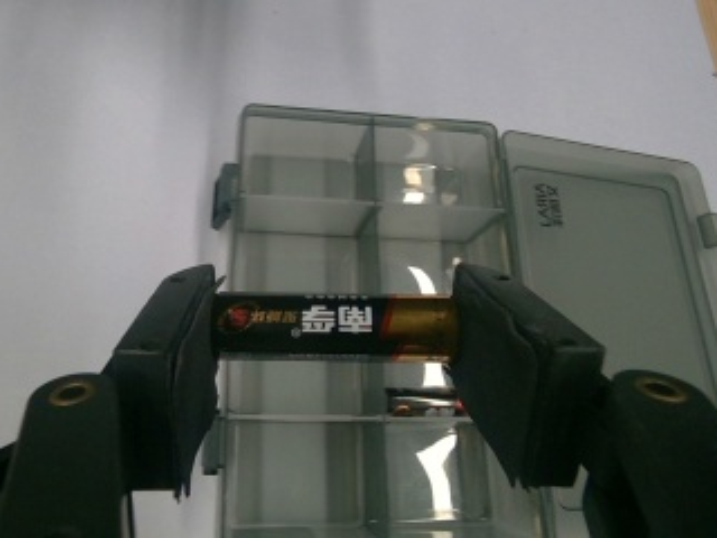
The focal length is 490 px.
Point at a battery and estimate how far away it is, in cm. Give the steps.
Location: (272, 328)
Endpoints: (213, 328), (455, 328)
Apparent span = 455 - 213 = 242 px
Actual span ≈ 4.2 cm
Depth = focal length × actual span / apparent span = 490 × 4.2 / 242 = 8.5 cm
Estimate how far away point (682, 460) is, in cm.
5.1
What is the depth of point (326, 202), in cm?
22.7
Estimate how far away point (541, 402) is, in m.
0.066
